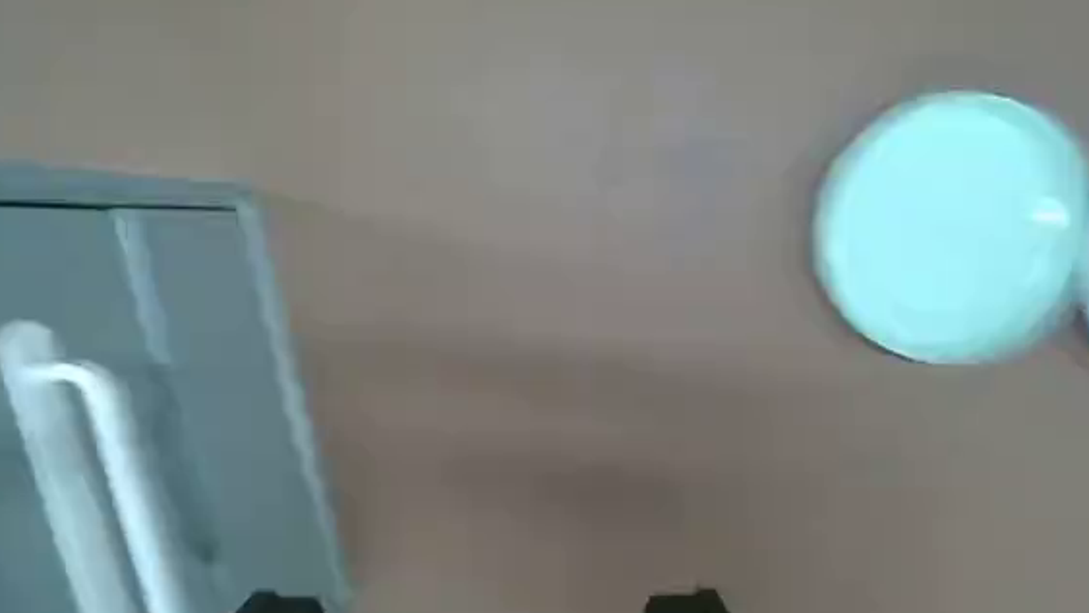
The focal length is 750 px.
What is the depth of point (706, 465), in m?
0.580
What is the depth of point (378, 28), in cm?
53.7
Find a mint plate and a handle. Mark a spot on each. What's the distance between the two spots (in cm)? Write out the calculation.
Mint plate: pixel (956, 252), depth: about 53.7 cm
Handle: pixel (84, 478), depth: about 34.6 cm
Offset in the image plane: about 53.3 cm
Depth offset = 53.7 - 34.6 = 19.1 cm
Straight-line distance = sqrt(offset in the image plane^2 + depth offset^2) = sqrt(53.3^2 + 19.1^2) = 56.6 cm
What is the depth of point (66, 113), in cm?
56.5
